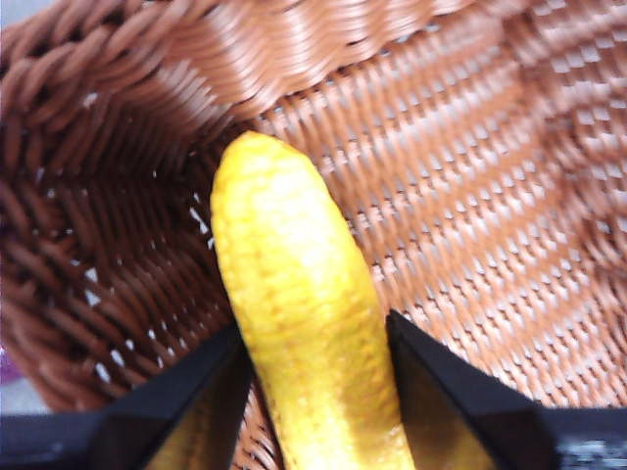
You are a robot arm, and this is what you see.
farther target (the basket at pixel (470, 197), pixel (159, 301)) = basket at pixel (470, 197)
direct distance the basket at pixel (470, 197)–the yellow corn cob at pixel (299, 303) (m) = 0.096
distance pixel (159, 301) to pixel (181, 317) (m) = 0.011
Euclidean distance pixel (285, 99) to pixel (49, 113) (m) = 0.083
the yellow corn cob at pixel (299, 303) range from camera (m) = 0.121
